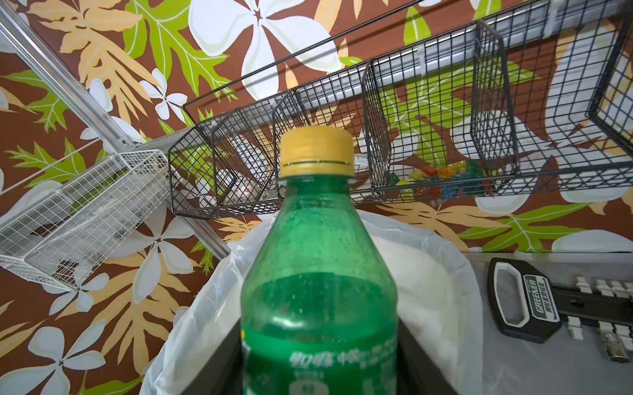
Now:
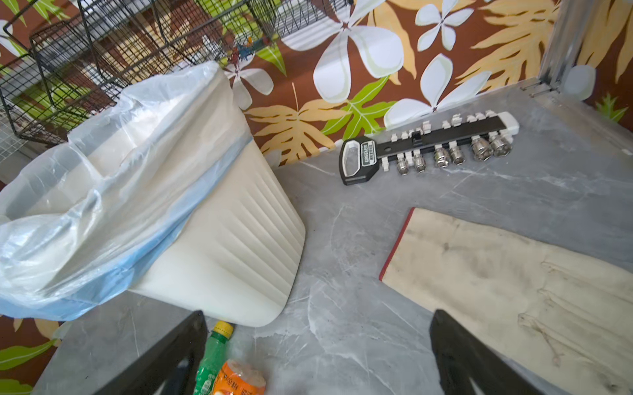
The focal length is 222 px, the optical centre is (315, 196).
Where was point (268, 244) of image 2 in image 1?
out of view
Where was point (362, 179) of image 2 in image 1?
[536, 339]
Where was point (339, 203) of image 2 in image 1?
[495, 361]
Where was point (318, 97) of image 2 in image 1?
[473, 204]
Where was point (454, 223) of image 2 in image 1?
out of view
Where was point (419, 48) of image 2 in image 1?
out of view
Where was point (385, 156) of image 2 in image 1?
[574, 315]
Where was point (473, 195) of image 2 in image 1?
out of view
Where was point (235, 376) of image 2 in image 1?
out of view
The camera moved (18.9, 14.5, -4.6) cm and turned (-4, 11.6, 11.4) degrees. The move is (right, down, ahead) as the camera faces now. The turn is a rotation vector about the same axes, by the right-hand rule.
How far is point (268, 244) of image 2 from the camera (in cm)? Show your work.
Match in image 1: out of view, so can't triangulate
Estimated depth ≈ 30.6 cm
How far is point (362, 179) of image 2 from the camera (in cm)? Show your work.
Match in image 1: (536, 339)
Lens distortion: small, but non-square pixels can throw off triangulation
Estimated depth ≈ 45.1 cm
